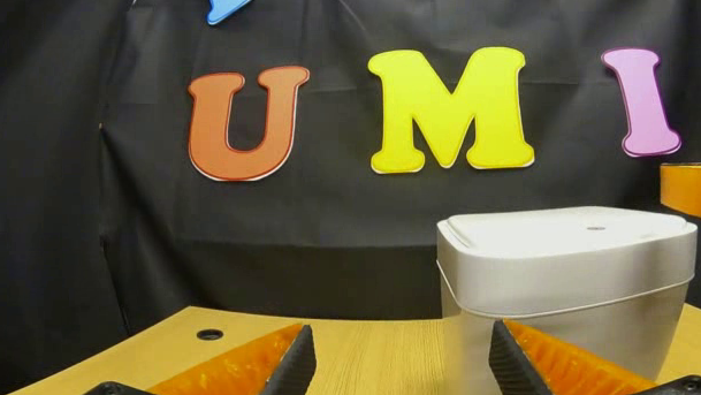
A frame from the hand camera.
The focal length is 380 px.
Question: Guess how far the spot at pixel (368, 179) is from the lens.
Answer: About 0.723 m from the camera.

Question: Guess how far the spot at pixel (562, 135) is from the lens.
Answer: About 0.651 m from the camera.

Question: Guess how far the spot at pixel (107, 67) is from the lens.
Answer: About 0.744 m from the camera.

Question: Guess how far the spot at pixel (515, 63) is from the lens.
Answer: About 0.677 m from the camera.

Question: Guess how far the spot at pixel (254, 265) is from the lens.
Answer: About 0.747 m from the camera.

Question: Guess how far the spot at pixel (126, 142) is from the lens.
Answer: About 0.761 m from the camera.

